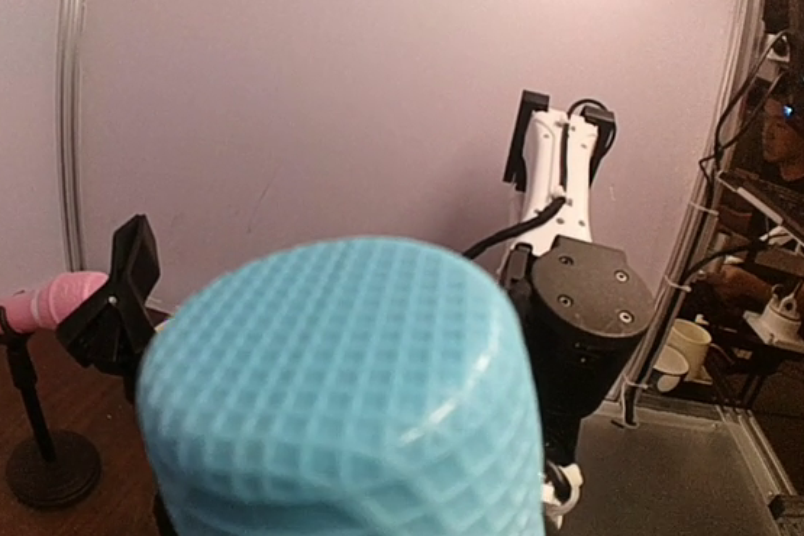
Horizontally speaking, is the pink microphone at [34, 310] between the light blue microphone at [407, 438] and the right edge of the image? no
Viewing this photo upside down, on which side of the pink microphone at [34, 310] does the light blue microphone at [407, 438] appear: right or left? left
